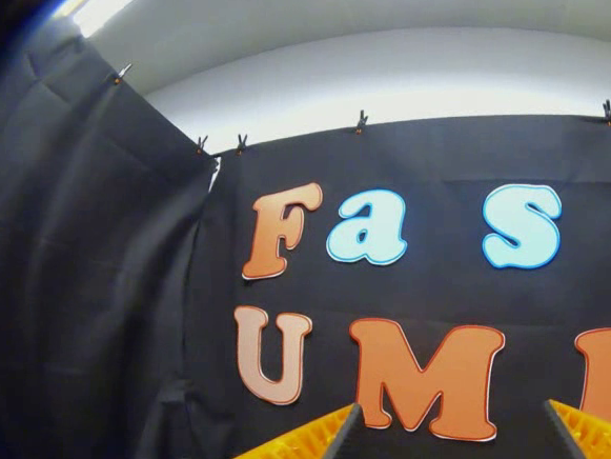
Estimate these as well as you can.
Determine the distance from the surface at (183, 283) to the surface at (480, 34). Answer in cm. 281.0 cm.
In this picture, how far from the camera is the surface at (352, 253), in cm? 90.4 cm.
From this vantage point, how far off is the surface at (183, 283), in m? 1.249 m.
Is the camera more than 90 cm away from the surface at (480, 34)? Yes.
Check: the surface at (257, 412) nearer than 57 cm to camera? No.
